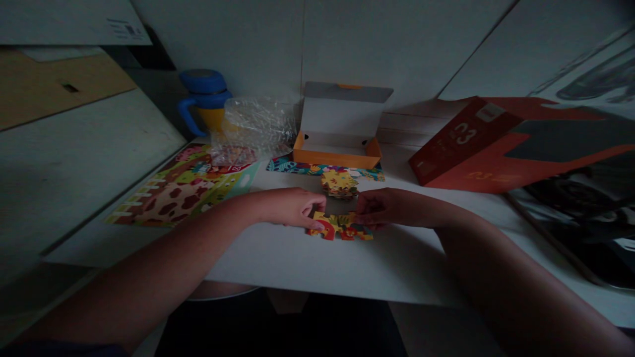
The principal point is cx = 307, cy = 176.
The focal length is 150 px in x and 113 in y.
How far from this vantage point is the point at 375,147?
1.500 feet

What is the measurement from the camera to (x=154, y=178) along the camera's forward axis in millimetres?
361

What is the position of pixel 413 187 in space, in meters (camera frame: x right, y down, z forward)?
(0.259, 0.035, 0.374)

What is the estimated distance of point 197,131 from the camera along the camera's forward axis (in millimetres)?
409

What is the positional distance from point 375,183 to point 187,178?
45.6 centimetres

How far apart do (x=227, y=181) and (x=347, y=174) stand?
280 millimetres

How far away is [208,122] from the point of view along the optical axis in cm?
40.6

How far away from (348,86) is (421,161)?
31.9 cm

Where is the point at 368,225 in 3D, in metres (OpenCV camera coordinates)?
(0.108, 0.115, 0.271)

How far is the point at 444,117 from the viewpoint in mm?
413

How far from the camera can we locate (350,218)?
0.29 metres

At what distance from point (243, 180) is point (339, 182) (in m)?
0.23

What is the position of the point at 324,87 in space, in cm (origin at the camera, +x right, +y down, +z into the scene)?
(4.3, -30.4, 39.4)

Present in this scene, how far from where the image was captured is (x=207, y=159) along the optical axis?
1.345 ft

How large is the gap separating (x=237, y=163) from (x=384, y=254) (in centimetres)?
41.4

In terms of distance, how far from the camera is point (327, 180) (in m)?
0.31

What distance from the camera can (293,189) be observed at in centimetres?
25.8

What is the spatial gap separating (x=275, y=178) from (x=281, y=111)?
235mm
